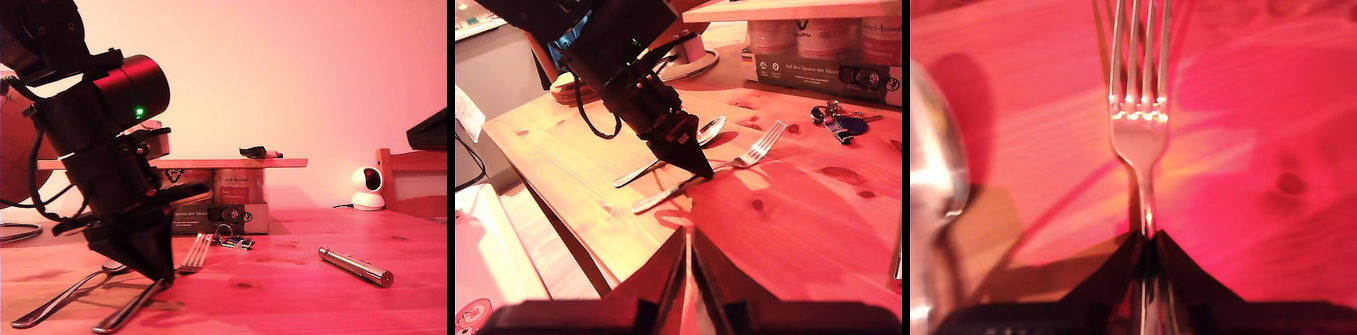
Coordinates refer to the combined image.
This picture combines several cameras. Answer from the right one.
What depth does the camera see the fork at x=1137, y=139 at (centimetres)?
14
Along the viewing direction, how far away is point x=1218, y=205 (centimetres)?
15
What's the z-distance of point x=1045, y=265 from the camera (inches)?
5
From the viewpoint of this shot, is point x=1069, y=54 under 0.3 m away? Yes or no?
yes
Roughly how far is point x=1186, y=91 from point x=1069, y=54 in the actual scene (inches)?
2
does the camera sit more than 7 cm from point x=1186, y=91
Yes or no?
yes
